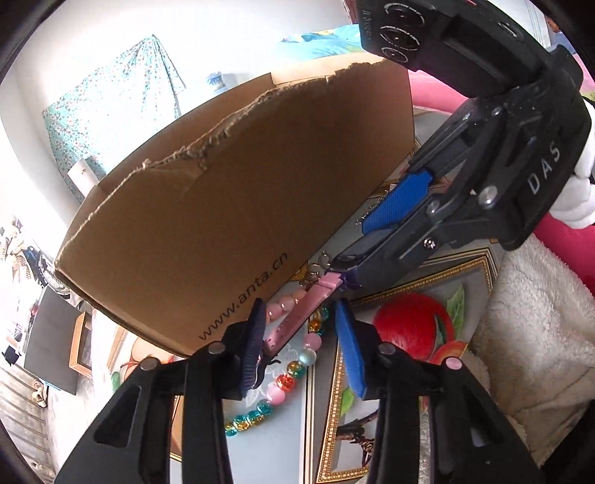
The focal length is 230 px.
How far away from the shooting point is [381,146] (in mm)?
169

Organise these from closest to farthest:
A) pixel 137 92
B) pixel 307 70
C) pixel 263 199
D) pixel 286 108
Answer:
pixel 286 108 < pixel 263 199 < pixel 307 70 < pixel 137 92

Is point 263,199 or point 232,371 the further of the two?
point 263,199

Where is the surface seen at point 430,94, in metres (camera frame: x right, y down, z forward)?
(0.221, -0.263, 0.267)

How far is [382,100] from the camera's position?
0.142 m

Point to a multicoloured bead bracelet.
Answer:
(293, 372)

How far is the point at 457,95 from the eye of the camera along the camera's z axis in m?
0.238

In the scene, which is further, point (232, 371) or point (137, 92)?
point (137, 92)

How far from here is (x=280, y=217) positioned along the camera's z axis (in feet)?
0.444

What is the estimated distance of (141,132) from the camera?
1.434 m

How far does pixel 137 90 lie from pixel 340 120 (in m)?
2.152

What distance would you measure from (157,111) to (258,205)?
6.939 ft

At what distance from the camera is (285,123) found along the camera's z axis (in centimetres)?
10.4

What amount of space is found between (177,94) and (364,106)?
2.132 m

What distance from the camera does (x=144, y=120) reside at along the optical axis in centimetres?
138.7

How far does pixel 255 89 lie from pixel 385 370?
37.0cm

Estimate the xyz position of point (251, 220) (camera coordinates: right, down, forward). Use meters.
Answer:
(-0.025, -0.017, 0.123)

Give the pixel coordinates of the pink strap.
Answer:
(297,324)

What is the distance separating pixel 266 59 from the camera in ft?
5.365
